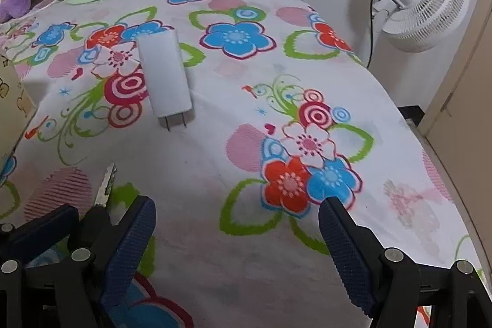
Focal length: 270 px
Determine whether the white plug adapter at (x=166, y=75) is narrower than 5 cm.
Yes

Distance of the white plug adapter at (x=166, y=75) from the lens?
17 cm

